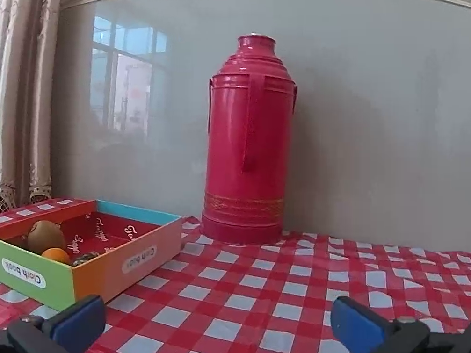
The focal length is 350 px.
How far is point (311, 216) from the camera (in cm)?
69.0
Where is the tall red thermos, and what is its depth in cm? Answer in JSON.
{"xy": [247, 142], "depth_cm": 52.3}
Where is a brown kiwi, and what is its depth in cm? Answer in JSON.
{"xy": [46, 234], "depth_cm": 41.5}
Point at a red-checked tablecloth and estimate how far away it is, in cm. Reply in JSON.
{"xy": [275, 297], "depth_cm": 40.9}
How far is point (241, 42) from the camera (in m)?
0.56
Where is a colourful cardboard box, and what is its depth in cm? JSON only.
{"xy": [40, 268], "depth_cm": 31.5}
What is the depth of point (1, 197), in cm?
74.7
